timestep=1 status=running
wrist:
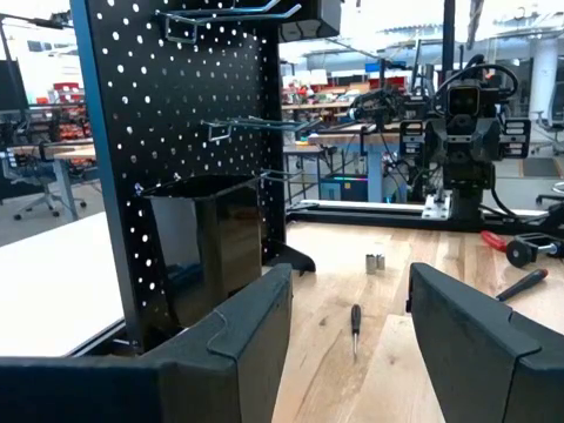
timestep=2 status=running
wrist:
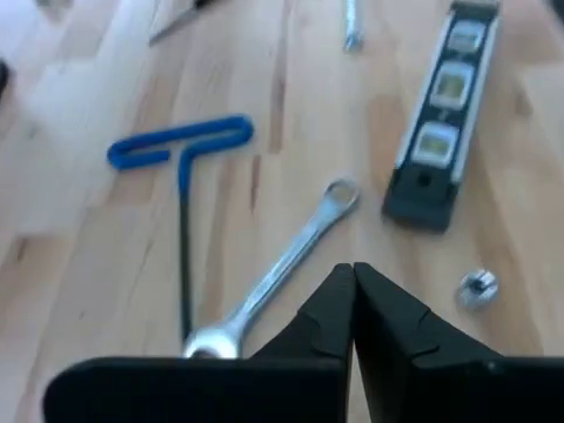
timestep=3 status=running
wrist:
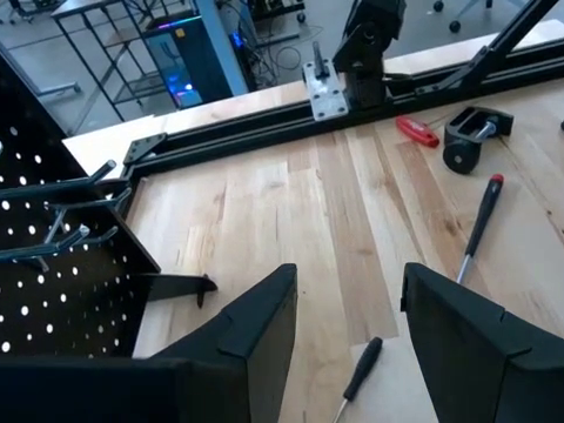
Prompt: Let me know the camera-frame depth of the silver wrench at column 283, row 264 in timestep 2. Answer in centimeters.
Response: 21 centimeters

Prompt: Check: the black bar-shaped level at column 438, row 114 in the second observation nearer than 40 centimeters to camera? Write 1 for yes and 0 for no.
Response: 1

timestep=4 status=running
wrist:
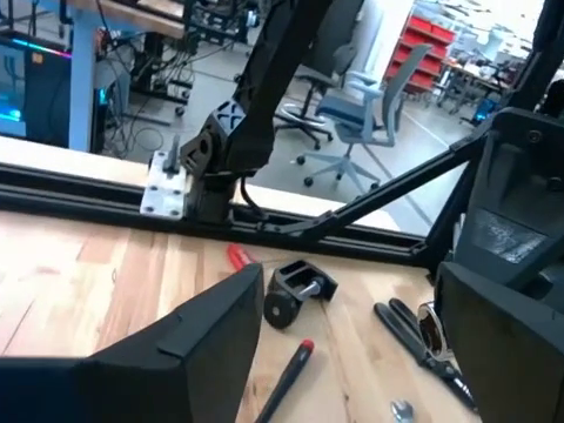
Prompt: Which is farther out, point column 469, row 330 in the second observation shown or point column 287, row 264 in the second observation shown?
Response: Point column 287, row 264 in the second observation shown

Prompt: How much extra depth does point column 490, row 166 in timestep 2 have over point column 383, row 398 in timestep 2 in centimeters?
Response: 16 centimeters

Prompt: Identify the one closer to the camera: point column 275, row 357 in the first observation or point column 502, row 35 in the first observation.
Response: Point column 275, row 357 in the first observation

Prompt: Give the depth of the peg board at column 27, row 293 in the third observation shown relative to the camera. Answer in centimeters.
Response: 28 centimeters

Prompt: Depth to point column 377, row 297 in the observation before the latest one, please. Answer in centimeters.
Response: 35 centimeters

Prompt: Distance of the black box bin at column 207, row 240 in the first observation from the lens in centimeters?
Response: 32 centimeters

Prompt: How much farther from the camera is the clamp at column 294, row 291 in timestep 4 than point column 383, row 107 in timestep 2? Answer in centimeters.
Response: 14 centimeters

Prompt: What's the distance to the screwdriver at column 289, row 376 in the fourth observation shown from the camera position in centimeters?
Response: 35 centimeters

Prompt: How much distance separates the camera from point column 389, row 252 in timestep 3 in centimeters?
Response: 38 centimeters

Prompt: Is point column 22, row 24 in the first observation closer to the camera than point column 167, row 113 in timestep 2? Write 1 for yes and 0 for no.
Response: 0

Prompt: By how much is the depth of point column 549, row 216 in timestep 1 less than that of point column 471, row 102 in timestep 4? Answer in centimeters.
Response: 409 centimeters

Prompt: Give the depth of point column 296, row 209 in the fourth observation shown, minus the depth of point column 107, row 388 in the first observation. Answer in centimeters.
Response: 61 centimeters

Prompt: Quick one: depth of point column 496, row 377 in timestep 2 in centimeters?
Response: 3 centimeters

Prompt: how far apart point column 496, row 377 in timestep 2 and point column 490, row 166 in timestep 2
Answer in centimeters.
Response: 23 centimeters

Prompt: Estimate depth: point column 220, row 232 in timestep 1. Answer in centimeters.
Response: 33 centimeters

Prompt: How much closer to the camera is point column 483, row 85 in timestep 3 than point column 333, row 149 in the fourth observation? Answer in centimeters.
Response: 286 centimeters

